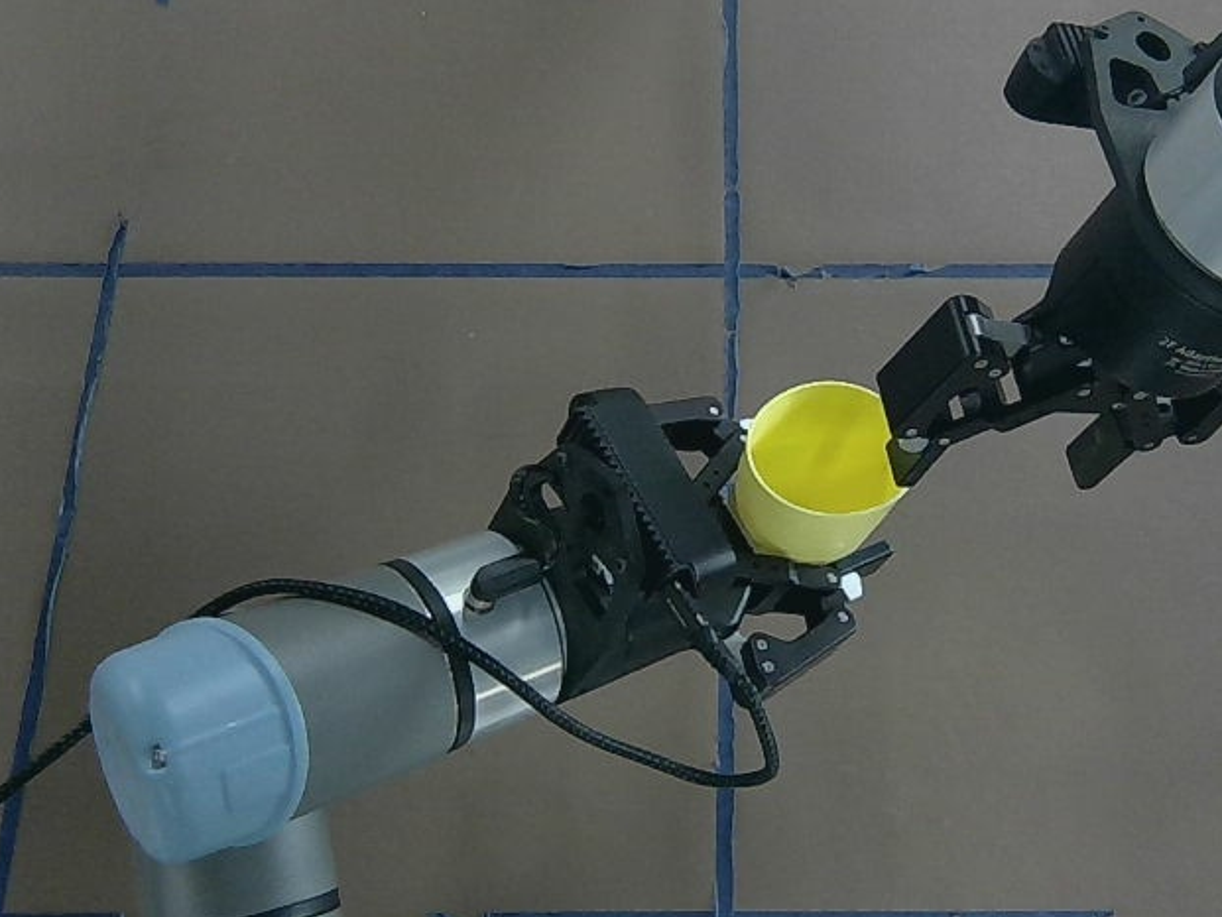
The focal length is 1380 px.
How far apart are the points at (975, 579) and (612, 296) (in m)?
0.293
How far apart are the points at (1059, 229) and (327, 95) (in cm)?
50.3
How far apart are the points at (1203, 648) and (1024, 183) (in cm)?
32.7
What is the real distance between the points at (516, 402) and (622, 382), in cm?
6.8
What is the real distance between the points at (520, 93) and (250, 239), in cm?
20.4
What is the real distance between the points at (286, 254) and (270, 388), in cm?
9.4
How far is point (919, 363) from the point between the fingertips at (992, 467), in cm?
10.1
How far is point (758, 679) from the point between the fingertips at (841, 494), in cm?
12.1
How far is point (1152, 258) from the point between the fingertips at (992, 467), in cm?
16.7
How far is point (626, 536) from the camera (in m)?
0.480
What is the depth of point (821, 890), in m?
0.763
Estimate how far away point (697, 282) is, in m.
0.892
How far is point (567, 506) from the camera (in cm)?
50.2
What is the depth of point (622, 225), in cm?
90.8
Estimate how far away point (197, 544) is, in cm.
82.7
